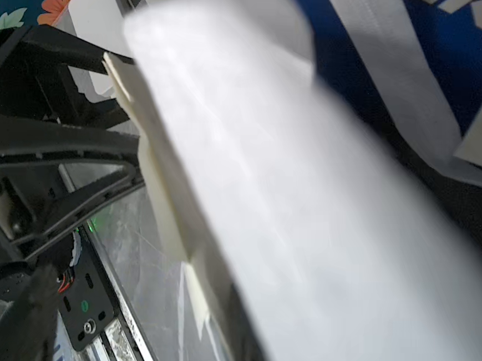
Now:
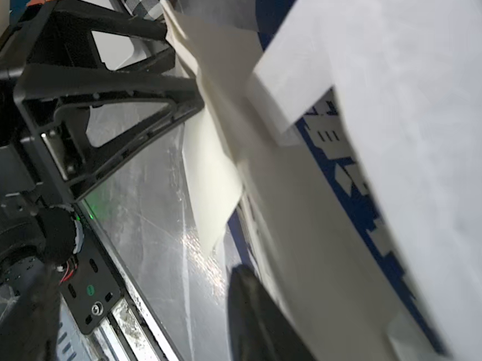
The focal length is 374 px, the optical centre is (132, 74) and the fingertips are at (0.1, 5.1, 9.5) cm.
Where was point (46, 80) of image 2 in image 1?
out of view
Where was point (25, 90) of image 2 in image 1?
out of view
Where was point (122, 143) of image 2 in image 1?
[79, 201]
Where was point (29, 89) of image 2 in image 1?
out of view
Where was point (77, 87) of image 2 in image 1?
[16, 146]
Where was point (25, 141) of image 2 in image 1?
out of view
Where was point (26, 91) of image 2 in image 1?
out of view
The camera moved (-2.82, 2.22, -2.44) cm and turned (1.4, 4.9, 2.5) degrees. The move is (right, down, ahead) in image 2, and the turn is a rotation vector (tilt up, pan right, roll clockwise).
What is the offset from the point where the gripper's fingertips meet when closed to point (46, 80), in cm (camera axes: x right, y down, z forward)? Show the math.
Same point in image 1: out of view, so can't triangulate
Estimated depth ≈ 15.6 cm
Right of the camera = (x − centre x) × depth ÷ focal length = (46 − 132) × 15.6 ÷ 374 = -3.6 cm
Down from the camera = (y − centre y) × depth ÷ focal length = (80 − 74) × 15.6 ÷ 374 = 0.3 cm
Offset = (right, down, depth) − fingertips = (-3.6, 0.3, 15.6) − (0.1, 5.1, 9.5) = (-3.7, -4.8, 6.1) cm
Between the fingers? no
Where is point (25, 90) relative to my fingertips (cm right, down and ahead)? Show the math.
Same point in image 1: out of view, so can't triangulate
Estimated depth ≈ 15.0 cm
Right of the camera = (x − centre x) × depth ÷ focal length = (25 − 132) × 15.0 ÷ 374 = -4.3 cm
Down from the camera = (y − centre y) × depth ÷ focal length = (90 − 74) × 15.0 ÷ 374 = 0.6 cm
Offset = (right, down, depth) − fingertips = (-4.3, 0.6, 15.0) − (0.1, 5.1, 9.5) = (-4.4, -4.5, 5.5) cm
Between the fingers? no
